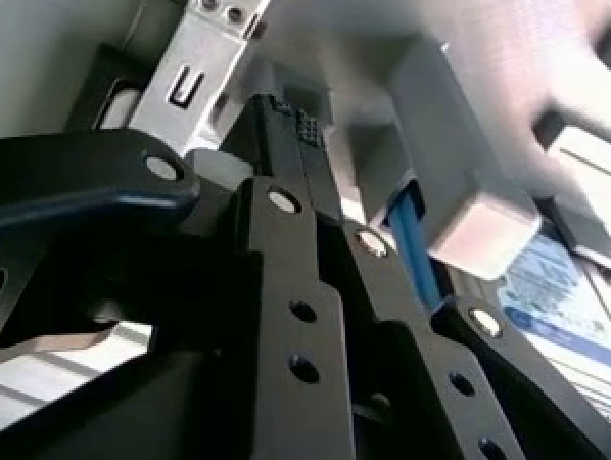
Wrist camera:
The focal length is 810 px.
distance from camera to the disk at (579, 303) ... 361 mm
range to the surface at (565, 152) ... 400 mm
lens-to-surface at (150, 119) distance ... 205 mm
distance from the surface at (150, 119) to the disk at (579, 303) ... 229 mm
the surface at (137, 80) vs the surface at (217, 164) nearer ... The surface at (217, 164)
